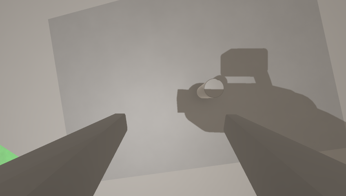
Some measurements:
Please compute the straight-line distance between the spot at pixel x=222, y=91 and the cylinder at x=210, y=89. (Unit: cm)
1.4 centimetres.
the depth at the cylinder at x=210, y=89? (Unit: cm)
15.2 centimetres.
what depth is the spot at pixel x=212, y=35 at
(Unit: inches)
9.4 inches.
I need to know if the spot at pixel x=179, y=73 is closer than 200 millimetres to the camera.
No.
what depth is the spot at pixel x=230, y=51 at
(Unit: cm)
23.4 centimetres.
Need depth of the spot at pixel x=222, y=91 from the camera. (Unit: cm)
15.1 centimetres.
